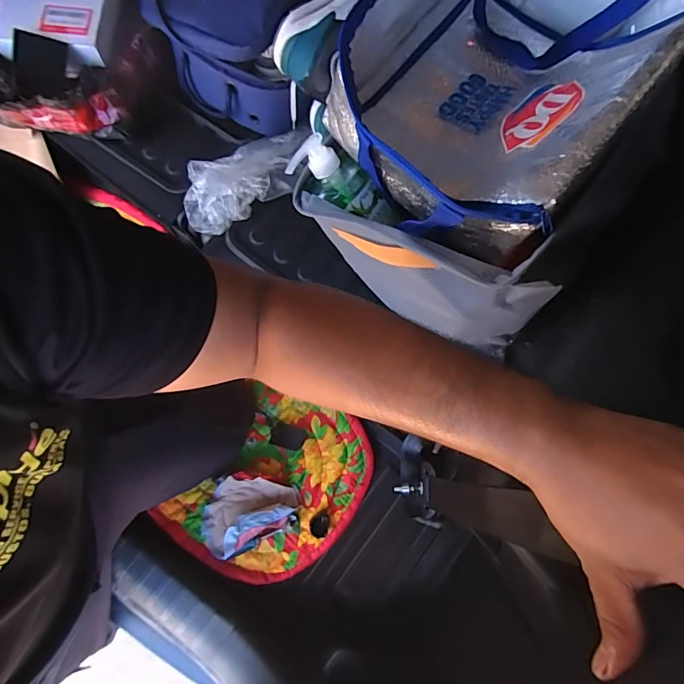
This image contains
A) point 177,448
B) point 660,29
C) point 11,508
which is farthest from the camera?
point 177,448

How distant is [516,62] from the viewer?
547 mm

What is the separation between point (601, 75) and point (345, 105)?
10.99 inches

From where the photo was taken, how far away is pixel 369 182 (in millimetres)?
551

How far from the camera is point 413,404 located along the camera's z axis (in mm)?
276

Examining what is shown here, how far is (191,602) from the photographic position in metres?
0.68

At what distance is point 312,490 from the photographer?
0.78 metres

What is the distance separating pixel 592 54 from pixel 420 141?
0.790 feet

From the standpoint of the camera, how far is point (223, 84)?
0.67m

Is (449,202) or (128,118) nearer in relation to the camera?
(449,202)

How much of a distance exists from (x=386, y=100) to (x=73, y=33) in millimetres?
517

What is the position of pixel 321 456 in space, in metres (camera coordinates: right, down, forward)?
(-0.037, 0.204, 0.789)

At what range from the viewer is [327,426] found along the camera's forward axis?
79.2cm

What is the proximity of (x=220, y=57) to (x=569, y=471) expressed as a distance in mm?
674

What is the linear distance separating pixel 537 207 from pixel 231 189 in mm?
453

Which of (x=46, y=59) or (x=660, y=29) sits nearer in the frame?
(x=660, y=29)

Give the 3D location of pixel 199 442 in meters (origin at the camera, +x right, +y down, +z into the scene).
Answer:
(-0.217, 0.153, 0.671)

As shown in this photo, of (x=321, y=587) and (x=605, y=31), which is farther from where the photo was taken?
(x=321, y=587)

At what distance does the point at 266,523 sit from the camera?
737mm

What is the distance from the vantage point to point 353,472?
2.585 ft

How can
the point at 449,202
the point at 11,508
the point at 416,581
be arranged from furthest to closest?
the point at 416,581 → the point at 449,202 → the point at 11,508

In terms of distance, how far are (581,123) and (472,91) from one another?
16.6 cm

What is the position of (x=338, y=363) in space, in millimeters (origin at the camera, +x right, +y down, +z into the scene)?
(-2, 14, 301)
